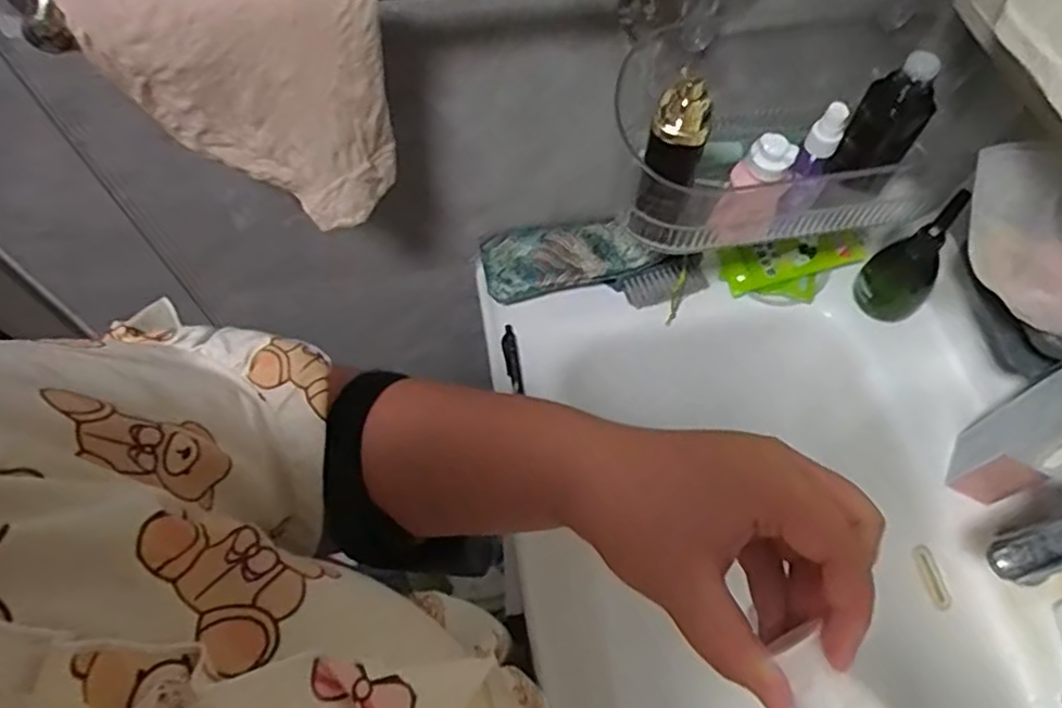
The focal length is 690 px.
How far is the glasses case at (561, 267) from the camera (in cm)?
72.4
